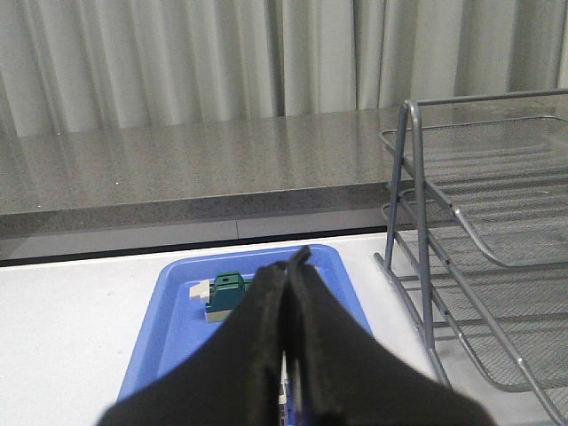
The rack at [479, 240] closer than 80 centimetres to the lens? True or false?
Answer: True.
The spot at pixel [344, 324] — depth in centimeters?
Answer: 8.6
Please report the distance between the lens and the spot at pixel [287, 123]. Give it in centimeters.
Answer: 119.4
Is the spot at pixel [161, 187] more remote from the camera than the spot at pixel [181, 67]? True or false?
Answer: False.
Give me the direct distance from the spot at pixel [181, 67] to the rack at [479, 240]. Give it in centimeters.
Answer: 104.6
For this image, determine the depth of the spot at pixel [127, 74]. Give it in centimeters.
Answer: 122.5
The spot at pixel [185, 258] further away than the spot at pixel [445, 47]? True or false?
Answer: False.
